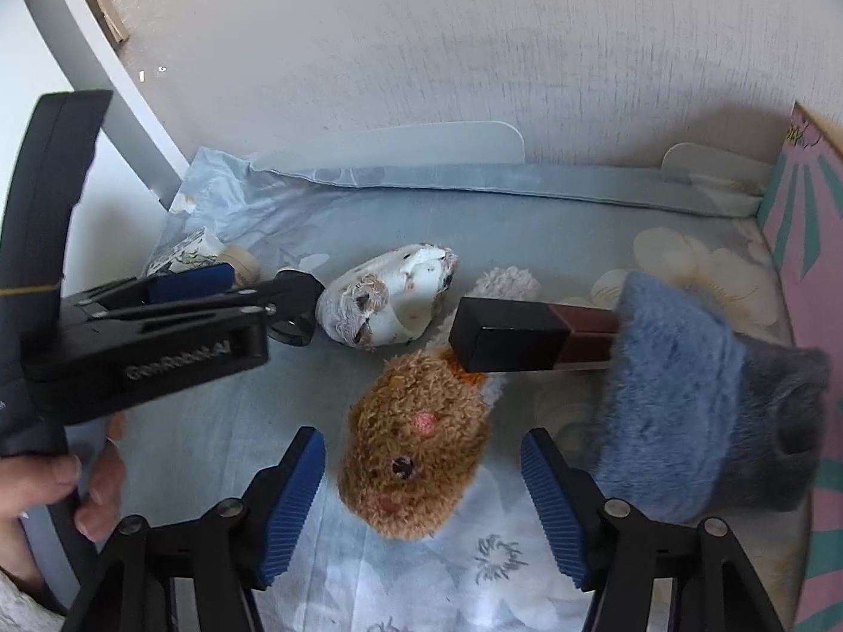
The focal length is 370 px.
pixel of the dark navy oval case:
dark navy oval case not found
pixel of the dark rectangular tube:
x=516, y=339
